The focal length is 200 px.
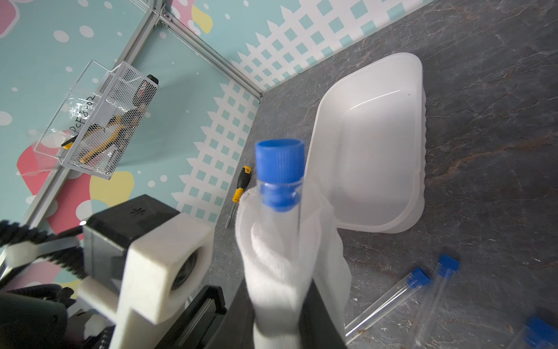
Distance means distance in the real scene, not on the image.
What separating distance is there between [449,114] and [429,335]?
0.250 meters

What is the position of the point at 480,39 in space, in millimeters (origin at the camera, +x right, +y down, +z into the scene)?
(287, -167, 270)

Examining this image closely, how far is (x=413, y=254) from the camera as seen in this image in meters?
0.235

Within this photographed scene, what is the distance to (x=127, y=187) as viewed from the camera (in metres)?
0.581

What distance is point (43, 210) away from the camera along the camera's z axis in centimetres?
46.2

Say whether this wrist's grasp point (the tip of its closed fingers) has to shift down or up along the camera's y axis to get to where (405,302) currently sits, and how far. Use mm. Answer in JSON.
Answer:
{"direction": "down", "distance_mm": 92}

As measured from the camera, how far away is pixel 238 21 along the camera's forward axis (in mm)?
589

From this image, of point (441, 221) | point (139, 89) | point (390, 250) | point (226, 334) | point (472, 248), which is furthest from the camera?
point (139, 89)

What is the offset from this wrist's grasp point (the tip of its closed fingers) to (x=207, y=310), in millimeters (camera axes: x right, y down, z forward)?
(-48, 43, 44)

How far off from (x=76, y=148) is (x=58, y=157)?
129mm

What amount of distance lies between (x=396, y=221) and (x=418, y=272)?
0.216 feet

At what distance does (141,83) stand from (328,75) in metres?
0.472

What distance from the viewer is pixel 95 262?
0.086 meters

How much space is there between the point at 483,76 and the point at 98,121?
68.3 cm

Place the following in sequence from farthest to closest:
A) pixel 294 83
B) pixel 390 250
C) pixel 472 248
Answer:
pixel 294 83
pixel 390 250
pixel 472 248

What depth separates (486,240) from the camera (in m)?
0.197

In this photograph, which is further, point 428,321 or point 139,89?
point 139,89

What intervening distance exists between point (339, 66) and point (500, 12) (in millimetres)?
268

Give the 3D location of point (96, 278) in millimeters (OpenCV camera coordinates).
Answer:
(-82, 47, 89)

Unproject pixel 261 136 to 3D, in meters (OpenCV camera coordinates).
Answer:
(-0.042, -0.102, 0.654)

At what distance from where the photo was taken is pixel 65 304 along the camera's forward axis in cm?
13.0

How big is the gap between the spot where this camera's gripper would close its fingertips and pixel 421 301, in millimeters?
216

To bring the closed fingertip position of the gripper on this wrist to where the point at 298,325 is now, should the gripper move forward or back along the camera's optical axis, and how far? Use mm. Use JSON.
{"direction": "back", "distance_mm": 28}

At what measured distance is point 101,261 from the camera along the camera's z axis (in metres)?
0.085

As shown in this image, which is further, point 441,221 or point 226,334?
point 441,221

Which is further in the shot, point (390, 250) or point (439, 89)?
point (439, 89)

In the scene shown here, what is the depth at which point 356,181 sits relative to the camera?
328 millimetres
